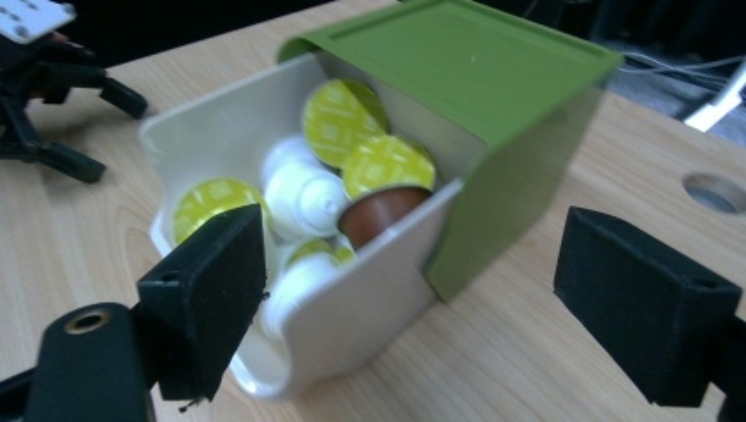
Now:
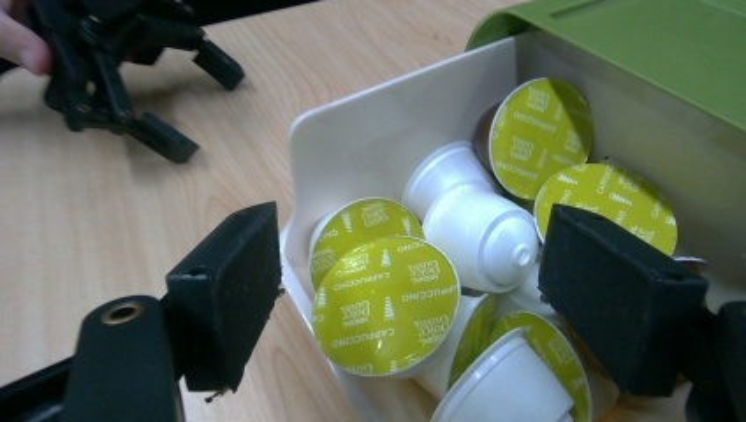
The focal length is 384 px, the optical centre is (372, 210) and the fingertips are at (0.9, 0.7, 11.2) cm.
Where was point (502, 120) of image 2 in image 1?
[310, 112]
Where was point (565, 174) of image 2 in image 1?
[364, 146]
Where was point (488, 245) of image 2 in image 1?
[302, 200]
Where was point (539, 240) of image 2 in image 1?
[344, 194]
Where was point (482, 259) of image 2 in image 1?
[300, 211]
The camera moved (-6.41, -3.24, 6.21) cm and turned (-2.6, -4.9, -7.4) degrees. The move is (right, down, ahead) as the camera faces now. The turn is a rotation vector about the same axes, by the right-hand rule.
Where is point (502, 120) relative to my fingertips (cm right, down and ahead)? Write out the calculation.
In image 1: (310, 112)
Lens distortion: small
With the camera's turn undone = (310, 112) rotated by (2.6, 4.9, 7.4) degrees = (357, 89)
Disparity in x = 357 - 502 = -145 px
Pixels from centre = 357 - 372 = -15 px
Depth = (focal length · move right - pixels from centre · move ahead) / disparity = (384 · (-6.41) - (-15) · 6.21) / (-145) = (-2461.44 - (-93.15)) / (-145) = -2368.29 / (-145) = 16.3 cm
Right of the camera = (x - centre x) · depth / focal length = (502 - 372) · 16.3 / 384 = 5.5 cm
Down from the camera = (y - centre y) · depth / focal length = (120 - 210) · 16.3 / 384 = -3.8 cm
From the fingertips = (right, down, depth) - fingertips = (5.5, -3.8, 16.3) - (0.9, 0.7, 11.2) = (4.6, -4.5, 5.1) cm
Would the fingertips close on that exact spot? no
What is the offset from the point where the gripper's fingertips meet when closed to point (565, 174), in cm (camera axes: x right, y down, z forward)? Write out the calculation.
In image 1: (364, 146)
Lens distortion: small
With the camera's turn undone = (364, 146) rotated by (2.6, 4.9, 7.4) degrees = (406, 129)
Disparity in x = 406 - 565 = -159 px
Pixels from centre = 406 - 372 = 34 px
Depth = (focal length · move right - pixels from centre · move ahead) / disparity = (384 · (-6.41) - 34 · 6.21) / (-159) = (-2461.44 - 211.14) / (-159) = -2672.58 / (-159) = 16.8 cm
Right of the camera = (x - centre x) · depth / focal length = (565 - 372) · 16.8 / 384 = 8.4 cm
Down from the camera = (y - centre y) · depth / focal length = (174 - 210) · 16.8 / 384 = -1.6 cm
From the fingertips = (right, down, depth) - fingertips = (8.4, -1.6, 16.8) - (0.9, 0.7, 11.2) = (7.5, -2.3, 5.6) cm
Would the fingertips close on that exact spot? no
